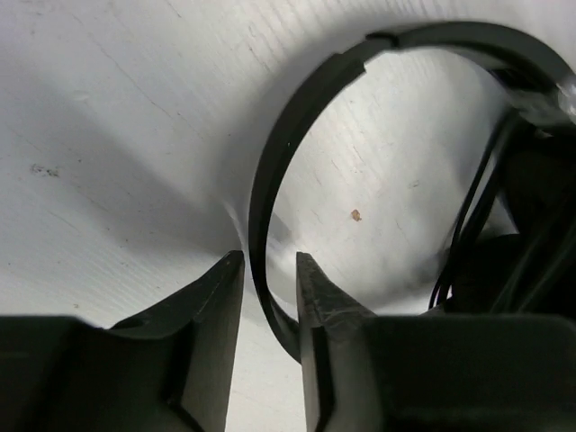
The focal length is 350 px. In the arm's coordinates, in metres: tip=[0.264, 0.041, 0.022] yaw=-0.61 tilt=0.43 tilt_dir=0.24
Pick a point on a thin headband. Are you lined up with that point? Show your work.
Thin headband: at (297, 117)
Going straight down, the gripper lands at: (268, 259)
Gap right in the image ≈ 0.012 m
Gap up in the image ≈ 0.060 m
Image right, in the arm's axes = (cos(yaw), sin(yaw)) = (cos(-0.61), sin(-0.61)) = (0.820, -0.573)
Image up, in the arm's axes = (-sin(yaw), cos(yaw)) = (0.573, 0.820)
Move = gap right * image right + gap up * image up = 0.012 * (0.820, -0.573) + 0.060 * (0.573, 0.820) = (0.044, 0.042) m
Goal = tip + move = (0.264, 0.041) + (0.044, 0.042) = (0.308, 0.083) m
Length of the move = sqrt(0.044^2 + 0.042^2) = 0.061 m
Lined up (within 0.02 m)? 0.061 >= 0.02, so no
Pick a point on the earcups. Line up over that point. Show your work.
Earcups: at (531, 189)
Going straight down, the gripper lands at: (268, 259)
Gap right in the image ≈ 0.105 m
Gap up in the image ≈ 0.028 m
Image right, in the arm's axes = (cos(yaw), sin(yaw)) = (cos(-0.61), sin(-0.61)) = (0.820, -0.573)
Image up, in the arm's axes = (-sin(yaw), cos(yaw)) = (0.573, 0.820)
Move = gap right * image right + gap up * image up = 0.105 * (0.820, -0.573) + 0.028 * (0.573, 0.820) = (0.102, -0.037) m
Goal = tip + move = (0.264, 0.041) + (0.102, -0.037) = (0.366, 0.004) m
Length of the move = sqrt(0.102^2 + (-0.037)^2) = 0.109 m
Lined up before the move (within 0.02 m)? 0.109 >= 0.02, so no
